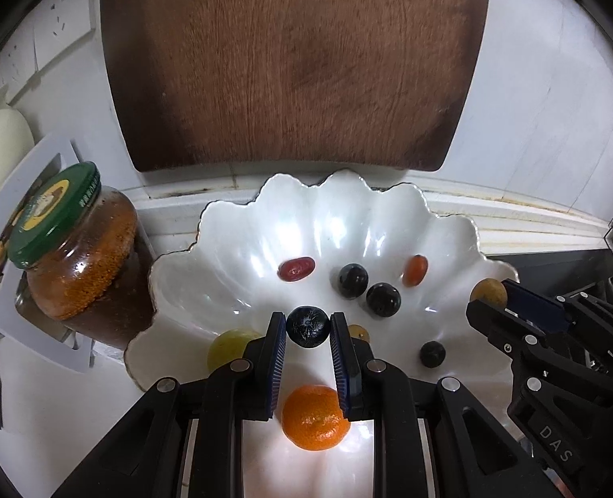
How long would a straight line from the spot at (325, 392) to the spot at (289, 163) be, in inches? Format: JSON Answer: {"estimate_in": 7.3}
What distance is the spot at (278, 95) from the camera at, in inches? Format: JSON Answer: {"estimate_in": 5.5}
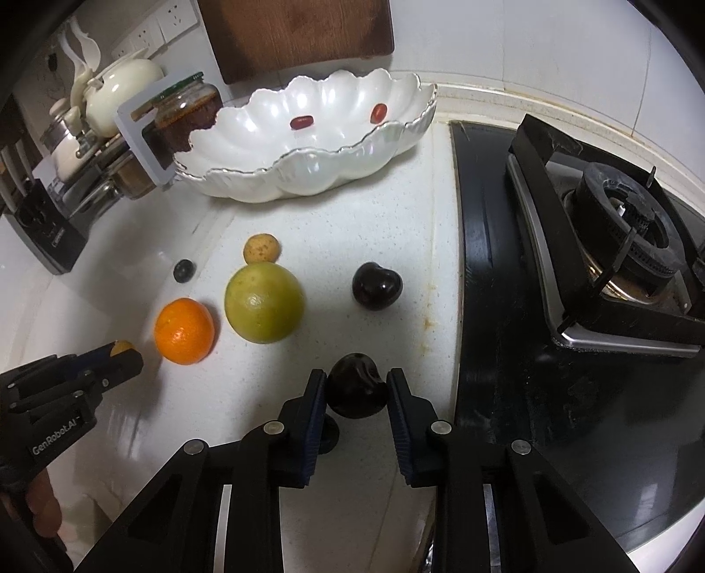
How long would a straight line from the spot at (347, 359) to the spot at (506, 154) be, in inches? Format: JSON Answer: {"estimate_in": 10.9}
What distance is the spot at (418, 425) from the camera at, in inches? Format: JSON Answer: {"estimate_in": 3.1}
